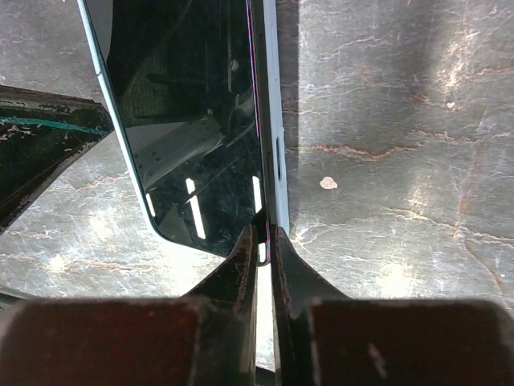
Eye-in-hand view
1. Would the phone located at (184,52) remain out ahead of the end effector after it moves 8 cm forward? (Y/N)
N
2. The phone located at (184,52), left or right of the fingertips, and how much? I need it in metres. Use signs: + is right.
-0.028
